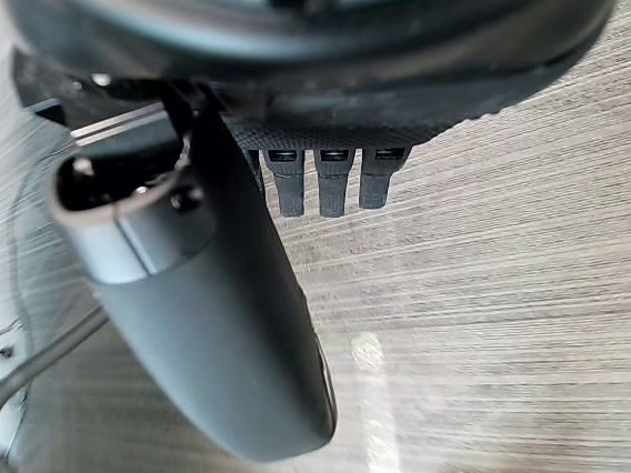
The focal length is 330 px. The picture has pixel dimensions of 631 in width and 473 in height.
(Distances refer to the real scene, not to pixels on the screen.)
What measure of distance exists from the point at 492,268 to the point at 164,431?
2.738ft

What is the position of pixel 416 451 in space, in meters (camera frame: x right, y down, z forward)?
(0.169, 0.364, 0.573)

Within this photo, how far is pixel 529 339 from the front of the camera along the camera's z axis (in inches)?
20.46

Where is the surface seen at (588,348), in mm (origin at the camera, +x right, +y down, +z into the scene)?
(387, 159, 486)

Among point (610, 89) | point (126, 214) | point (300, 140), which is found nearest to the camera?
point (126, 214)

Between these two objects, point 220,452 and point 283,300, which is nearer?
point 283,300

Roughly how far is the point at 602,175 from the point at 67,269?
1355 millimetres

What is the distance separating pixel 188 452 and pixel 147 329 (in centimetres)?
92.9

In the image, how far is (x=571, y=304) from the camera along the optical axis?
500 mm

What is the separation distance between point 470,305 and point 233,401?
574 millimetres

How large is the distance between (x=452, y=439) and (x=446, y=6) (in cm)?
65.5

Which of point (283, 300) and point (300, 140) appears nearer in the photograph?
point (283, 300)

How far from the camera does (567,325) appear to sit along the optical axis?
501 mm

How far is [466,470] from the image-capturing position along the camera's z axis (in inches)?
21.15

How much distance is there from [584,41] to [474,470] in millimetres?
656

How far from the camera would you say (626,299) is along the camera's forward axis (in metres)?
0.474

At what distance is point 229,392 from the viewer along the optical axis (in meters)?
0.058

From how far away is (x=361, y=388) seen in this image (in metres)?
0.625

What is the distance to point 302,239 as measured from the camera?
0.715 m

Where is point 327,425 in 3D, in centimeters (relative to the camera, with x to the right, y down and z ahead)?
(0.2, 4.3, 7.6)

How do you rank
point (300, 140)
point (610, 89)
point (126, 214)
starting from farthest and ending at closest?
point (610, 89) → point (300, 140) → point (126, 214)

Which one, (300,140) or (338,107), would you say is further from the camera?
(300,140)

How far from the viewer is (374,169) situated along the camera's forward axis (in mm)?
147
